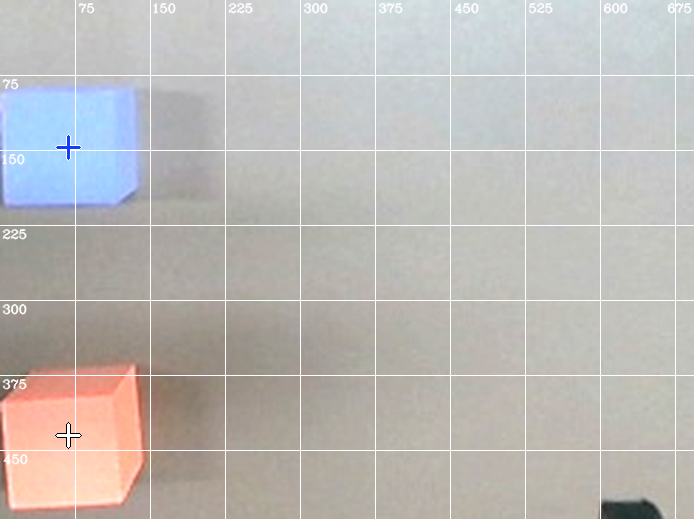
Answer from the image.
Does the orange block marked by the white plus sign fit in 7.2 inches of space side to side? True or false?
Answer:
true
